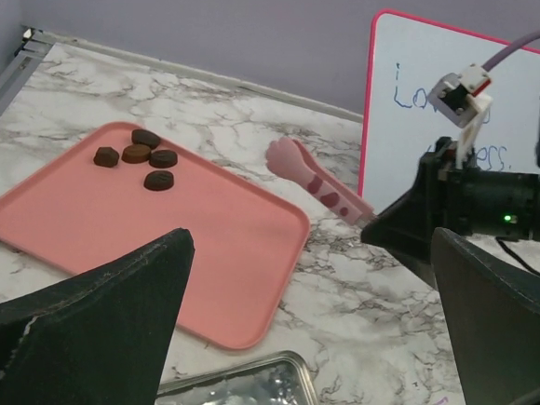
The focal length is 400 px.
Q1. If the pink tray at pixel column 81, row 213 were pushed directly toward the centre of the photo, which way would it move in the image, right or left?
A1. right

Q2. Which side edge, left or right, would the pink tray at pixel column 81, row 213 leave the frame through if it took the longest horizontal path out?
A2. right

